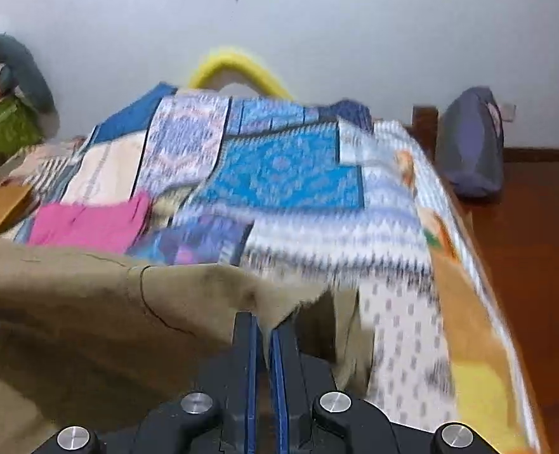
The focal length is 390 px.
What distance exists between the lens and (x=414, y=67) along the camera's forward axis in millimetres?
1478

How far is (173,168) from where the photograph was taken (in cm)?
72.2

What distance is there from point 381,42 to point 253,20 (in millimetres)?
521

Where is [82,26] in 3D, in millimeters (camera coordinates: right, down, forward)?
(-857, -894, 1410)

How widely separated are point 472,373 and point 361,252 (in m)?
0.19

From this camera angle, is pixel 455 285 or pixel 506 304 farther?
pixel 506 304

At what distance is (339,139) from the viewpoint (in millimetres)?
680

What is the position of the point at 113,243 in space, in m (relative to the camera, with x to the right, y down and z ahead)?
(-0.255, 0.025, 0.566)

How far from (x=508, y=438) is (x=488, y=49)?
1617 mm

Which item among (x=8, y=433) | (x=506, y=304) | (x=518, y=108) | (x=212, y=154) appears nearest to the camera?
(x=8, y=433)

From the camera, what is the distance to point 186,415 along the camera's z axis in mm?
73

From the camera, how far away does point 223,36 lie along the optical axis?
1453mm

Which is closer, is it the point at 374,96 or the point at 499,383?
the point at 499,383

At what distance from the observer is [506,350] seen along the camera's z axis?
36.7 centimetres

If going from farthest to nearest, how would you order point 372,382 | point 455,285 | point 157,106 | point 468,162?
point 468,162
point 157,106
point 455,285
point 372,382

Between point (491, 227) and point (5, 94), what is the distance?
2.14m

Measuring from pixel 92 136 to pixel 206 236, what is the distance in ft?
2.06

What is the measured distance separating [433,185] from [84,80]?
5.158ft

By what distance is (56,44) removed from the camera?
4.763 ft

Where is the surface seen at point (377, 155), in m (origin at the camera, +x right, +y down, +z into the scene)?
(0.165, -0.120, 0.640)

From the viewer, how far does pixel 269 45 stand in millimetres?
1470

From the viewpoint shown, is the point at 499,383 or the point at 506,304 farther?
the point at 506,304

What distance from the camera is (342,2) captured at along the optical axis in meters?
1.34
